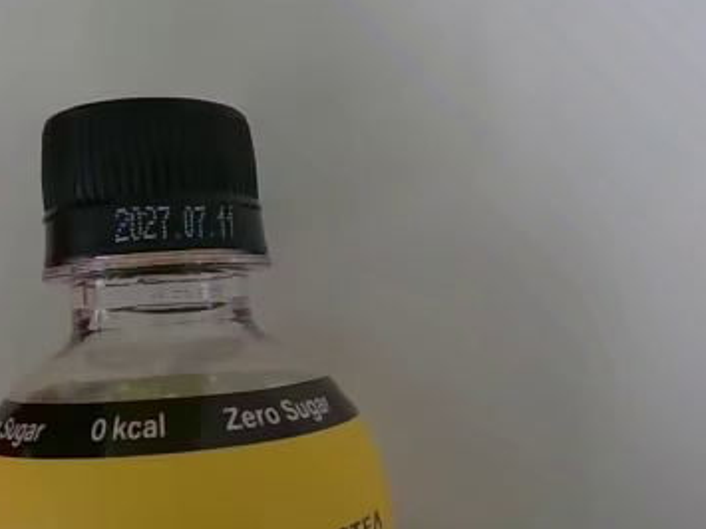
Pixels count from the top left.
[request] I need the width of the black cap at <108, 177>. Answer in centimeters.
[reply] Approximately 2.0 centimeters
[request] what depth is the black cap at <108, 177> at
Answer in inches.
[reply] Approximately 3.9 inches
